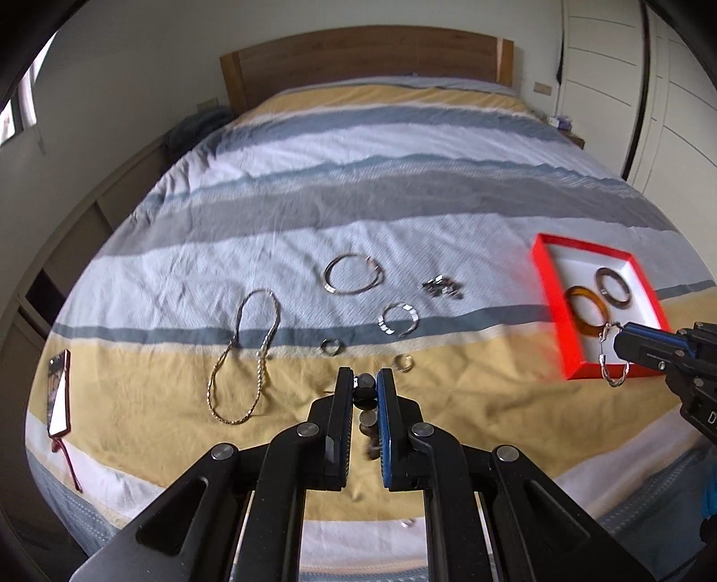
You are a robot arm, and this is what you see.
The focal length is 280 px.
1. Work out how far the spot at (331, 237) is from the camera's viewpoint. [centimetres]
38.3
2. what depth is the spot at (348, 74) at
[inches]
47.5
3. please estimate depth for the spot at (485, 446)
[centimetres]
19.5
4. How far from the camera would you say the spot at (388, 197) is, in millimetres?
439
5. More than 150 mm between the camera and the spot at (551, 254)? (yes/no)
Yes.
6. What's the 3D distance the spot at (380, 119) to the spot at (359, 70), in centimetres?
82.8
